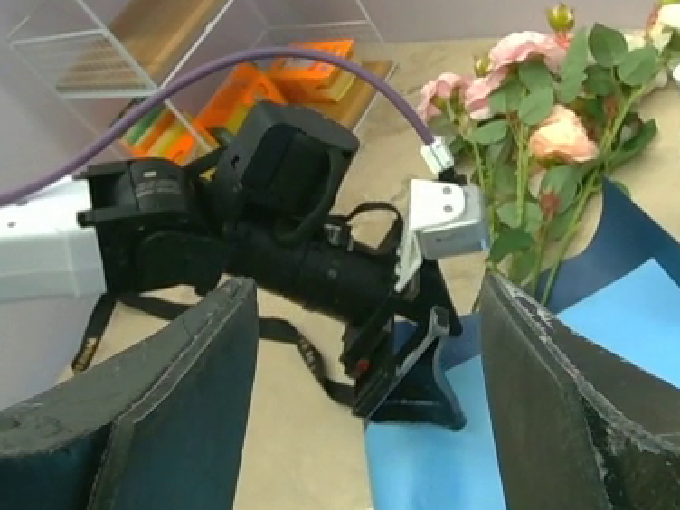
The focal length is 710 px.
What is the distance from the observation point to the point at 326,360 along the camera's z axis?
70.2 cm

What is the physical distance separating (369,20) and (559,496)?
36.86 inches

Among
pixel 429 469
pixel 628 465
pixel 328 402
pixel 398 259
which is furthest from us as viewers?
pixel 328 402

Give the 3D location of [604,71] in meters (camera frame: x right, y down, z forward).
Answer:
(0.257, -0.177, 0.666)

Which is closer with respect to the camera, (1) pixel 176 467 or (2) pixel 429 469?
(1) pixel 176 467

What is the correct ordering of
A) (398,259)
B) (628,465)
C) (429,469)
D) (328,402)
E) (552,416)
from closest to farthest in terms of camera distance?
(628,465) < (552,416) < (398,259) < (429,469) < (328,402)

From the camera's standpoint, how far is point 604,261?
588 mm

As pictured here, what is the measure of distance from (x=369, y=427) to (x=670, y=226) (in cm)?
30.7

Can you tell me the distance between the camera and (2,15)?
791 mm

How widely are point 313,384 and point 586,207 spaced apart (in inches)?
12.10

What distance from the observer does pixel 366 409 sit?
0.471 metres

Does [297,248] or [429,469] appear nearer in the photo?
[297,248]

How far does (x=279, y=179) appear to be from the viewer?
16.47 inches

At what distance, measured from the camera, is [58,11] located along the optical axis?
0.831 metres

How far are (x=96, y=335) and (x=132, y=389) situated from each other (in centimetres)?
86.3

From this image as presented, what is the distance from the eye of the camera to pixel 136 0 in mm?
849

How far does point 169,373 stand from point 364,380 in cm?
39.4

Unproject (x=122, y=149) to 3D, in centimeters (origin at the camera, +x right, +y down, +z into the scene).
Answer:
(-27.0, -13.2, 88.9)

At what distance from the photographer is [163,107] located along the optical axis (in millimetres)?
872

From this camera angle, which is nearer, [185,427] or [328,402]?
[185,427]

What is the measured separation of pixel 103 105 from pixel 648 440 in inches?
35.14

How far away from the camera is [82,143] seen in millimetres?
886

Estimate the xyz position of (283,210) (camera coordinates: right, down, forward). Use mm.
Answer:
(-34, -27, 431)
